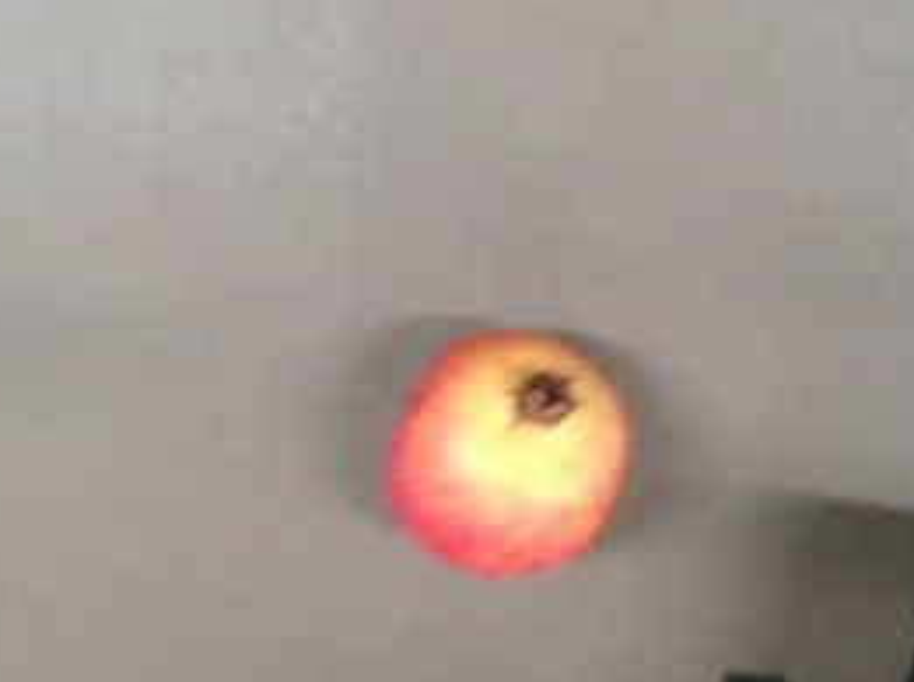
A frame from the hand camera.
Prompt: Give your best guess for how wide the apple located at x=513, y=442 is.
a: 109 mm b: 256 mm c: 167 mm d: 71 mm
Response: d

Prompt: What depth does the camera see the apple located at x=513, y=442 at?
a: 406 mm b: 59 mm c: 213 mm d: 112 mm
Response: a

